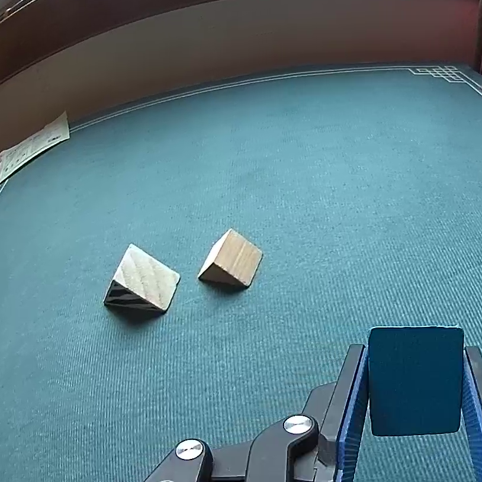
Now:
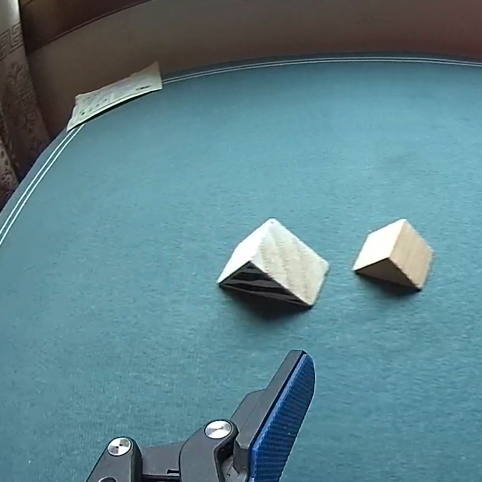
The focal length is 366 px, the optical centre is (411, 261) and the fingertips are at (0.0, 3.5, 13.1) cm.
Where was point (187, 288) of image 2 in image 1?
[83, 310]
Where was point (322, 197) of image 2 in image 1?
[182, 220]
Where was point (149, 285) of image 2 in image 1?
[59, 311]
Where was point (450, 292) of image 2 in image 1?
[273, 285]
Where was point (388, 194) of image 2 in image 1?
[233, 209]
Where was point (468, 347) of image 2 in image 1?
[284, 331]
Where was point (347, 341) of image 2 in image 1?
[190, 335]
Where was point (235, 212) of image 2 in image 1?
[117, 243]
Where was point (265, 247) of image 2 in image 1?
[125, 268]
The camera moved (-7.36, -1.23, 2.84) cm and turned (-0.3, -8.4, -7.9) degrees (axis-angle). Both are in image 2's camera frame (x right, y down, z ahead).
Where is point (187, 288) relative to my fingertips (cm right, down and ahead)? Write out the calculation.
Match in image 1: (83, 310)
Lens distortion: too large to triangulate
Depth by eye: about 17.5 cm
Right of the camera: about -12.4 cm
Down from the camera: about 1.5 cm
From the fingertips = (right, down, depth) - fingertips = (-12.4, 1.5, 17.5) - (0.0, 3.5, 13.1) = (-12.4, -2.0, 4.4) cm
Would the fingertips close on that exact spot? no
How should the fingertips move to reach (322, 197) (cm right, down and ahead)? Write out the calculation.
Match in image 1: (182, 220)
Lens distortion: too large to triangulate
Depth by eye: about 23.2 cm
Right of the camera: about -5.8 cm
Down from the camera: about -4.2 cm
From the fingertips = (right, down, depth) - fingertips = (-5.8, -4.2, 23.2) - (0.0, 3.5, 13.1) = (-5.8, -7.7, 10.1) cm
Would the fingertips close on that exact spot? no
